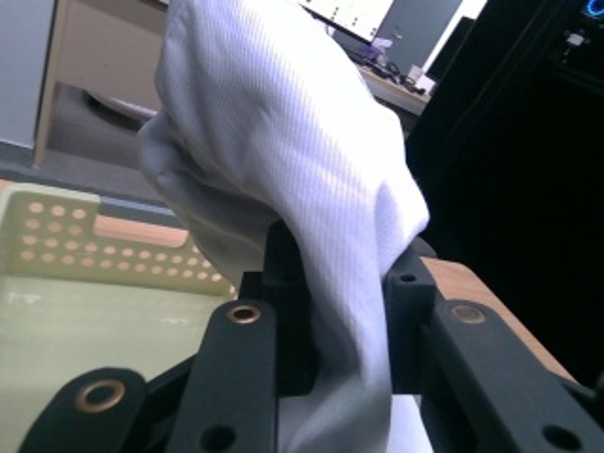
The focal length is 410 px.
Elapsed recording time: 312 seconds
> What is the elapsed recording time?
The elapsed recording time is 312 seconds.
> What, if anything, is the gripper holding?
The gripper is holding a piece of white fabric.
> Is the point at x=512, y=170 nearer the camera than the point at x=584, y=110 is? Answer yes or no.
No
> Quick one: depth of the cloth at x=302, y=178? Answer in a sentence.
That's 79 mm.
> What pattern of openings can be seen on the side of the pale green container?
The side of the container has rows of small round holes.
> Is the camera more than 200 mm away from the basket at x=10, y=284? Answer yes or no.
Yes
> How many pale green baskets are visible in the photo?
There is one pale green basket visible.
